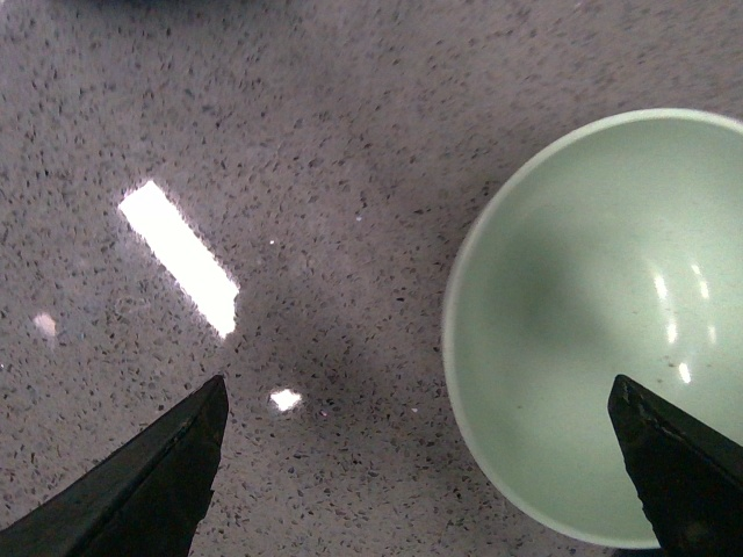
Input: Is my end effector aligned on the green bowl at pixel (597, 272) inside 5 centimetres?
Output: nope
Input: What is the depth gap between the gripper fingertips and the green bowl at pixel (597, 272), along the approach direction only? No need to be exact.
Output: around 8 centimetres
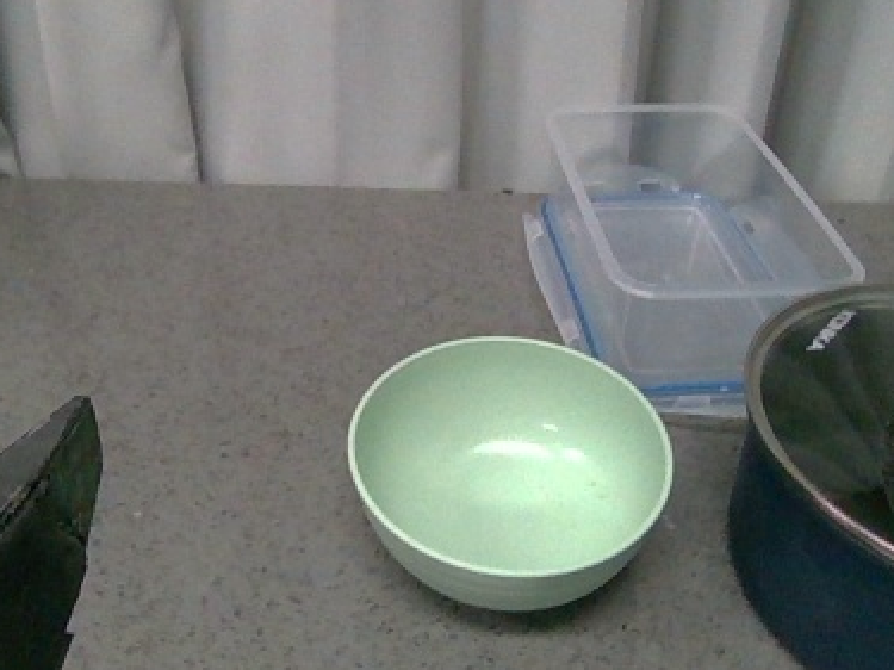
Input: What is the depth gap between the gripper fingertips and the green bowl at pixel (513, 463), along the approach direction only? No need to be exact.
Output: around 25 centimetres
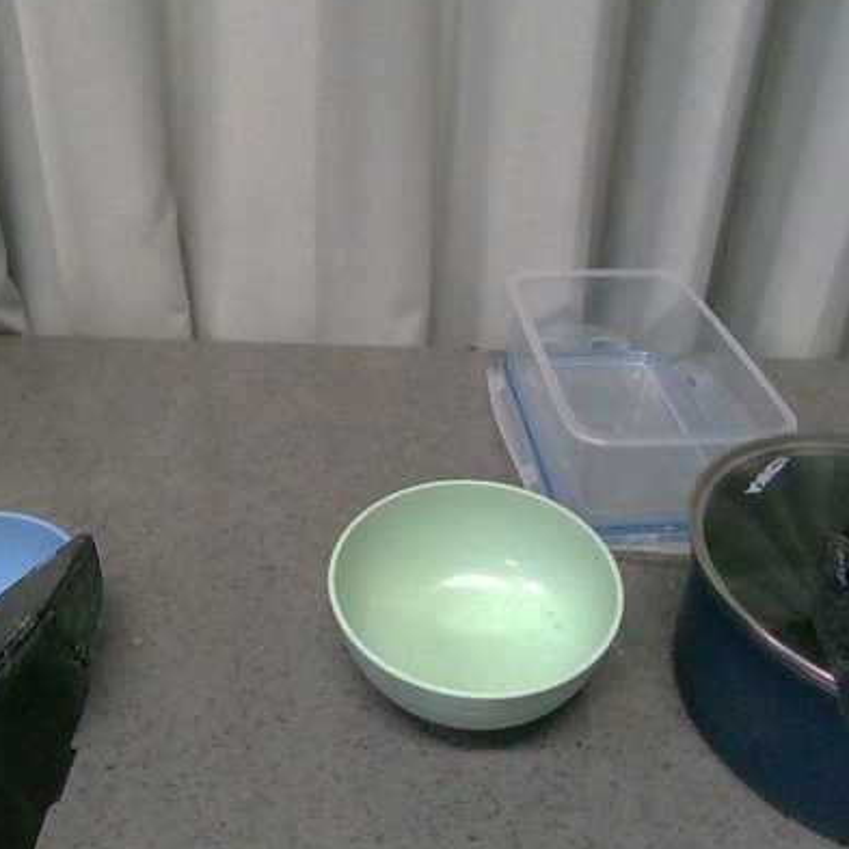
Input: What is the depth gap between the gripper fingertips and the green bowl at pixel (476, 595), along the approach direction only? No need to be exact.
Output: around 25 centimetres
